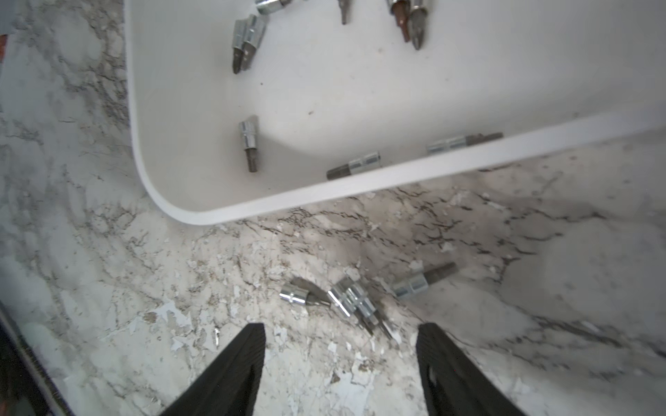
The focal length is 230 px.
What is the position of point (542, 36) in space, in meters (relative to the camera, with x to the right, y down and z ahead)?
(0.097, -0.074, 0.108)

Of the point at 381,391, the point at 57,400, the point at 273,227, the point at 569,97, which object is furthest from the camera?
the point at 57,400

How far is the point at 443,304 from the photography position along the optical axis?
124 mm

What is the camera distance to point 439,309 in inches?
4.89

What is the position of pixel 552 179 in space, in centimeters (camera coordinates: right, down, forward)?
(10.0, -1.2, 10.7)

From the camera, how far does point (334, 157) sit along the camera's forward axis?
0.145 m

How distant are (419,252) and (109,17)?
37.3cm

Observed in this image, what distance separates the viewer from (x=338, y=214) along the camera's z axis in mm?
146

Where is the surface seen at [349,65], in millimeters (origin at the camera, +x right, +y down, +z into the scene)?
(9, -80, 143)

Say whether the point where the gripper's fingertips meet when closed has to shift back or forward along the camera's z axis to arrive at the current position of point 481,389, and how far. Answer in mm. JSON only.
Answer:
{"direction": "back", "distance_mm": 32}

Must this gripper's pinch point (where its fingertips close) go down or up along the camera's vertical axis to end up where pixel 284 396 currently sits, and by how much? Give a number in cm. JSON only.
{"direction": "down", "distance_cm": 6.9}

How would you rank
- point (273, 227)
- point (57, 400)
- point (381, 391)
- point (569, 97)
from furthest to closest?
1. point (57, 400)
2. point (273, 227)
3. point (381, 391)
4. point (569, 97)

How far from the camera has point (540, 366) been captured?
108mm

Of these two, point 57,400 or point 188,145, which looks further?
point 57,400

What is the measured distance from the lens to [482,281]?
0.385 ft

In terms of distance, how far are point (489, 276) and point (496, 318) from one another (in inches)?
0.75

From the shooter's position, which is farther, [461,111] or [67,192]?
[67,192]

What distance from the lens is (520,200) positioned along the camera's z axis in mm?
112

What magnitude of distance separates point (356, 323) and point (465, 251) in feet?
0.230

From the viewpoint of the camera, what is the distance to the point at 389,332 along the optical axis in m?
0.133

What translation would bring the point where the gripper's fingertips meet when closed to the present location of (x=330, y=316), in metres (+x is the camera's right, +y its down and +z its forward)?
(-0.003, 0.014, 0.052)

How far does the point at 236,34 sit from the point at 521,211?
0.687 feet

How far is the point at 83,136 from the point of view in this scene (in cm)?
25.8

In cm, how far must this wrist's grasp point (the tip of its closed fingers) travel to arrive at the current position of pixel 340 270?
5.2

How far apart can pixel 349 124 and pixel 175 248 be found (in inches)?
6.91

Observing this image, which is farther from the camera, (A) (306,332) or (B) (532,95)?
(A) (306,332)

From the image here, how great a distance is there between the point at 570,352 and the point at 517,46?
134mm
